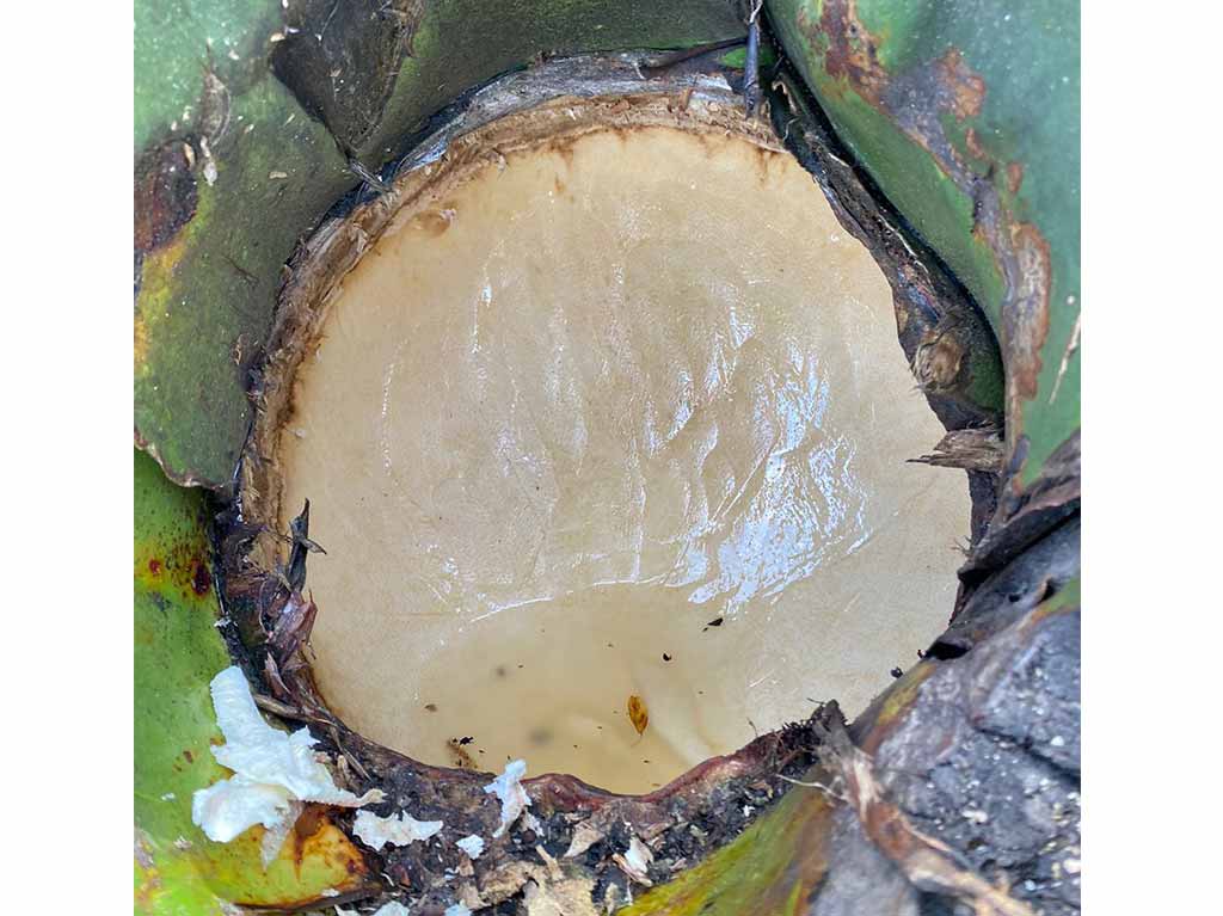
<question>Say the depth of the hollowed cavity. Answer in centimeters.</question>
<answer>69.2</answer>
<question>For the log: distance between the hollowed cavity at pixel <613, 462> and the surface at <744, 702>? Answer in centimeters.</question>
<answer>11.3</answer>
<question>For the surface at <763, 348> and the surface at <202, 406>, whose distance to the camera is larger?</question>
<answer>surface at <763, 348></answer>
<question>What's the z-distance of the surface at <417, 270> from the camera? Answer in centimeters.</question>
<answer>69.0</answer>
